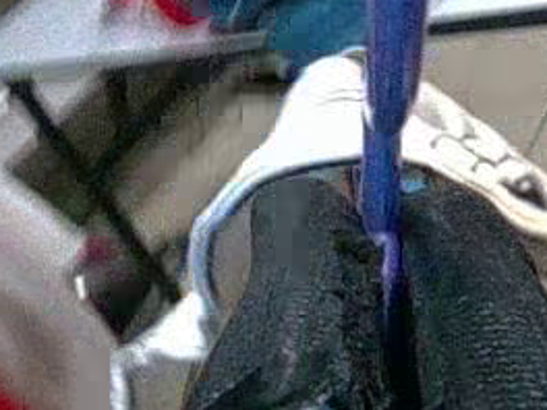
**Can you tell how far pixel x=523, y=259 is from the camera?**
Approximately 2.9 inches.

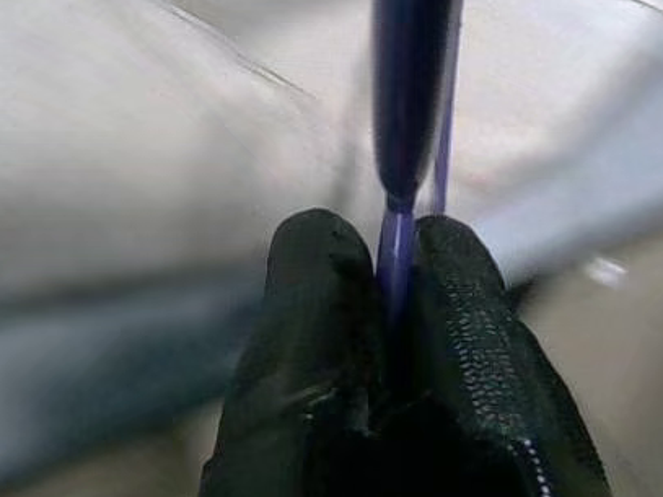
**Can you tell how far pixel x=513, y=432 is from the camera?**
Approximately 2.3 inches.

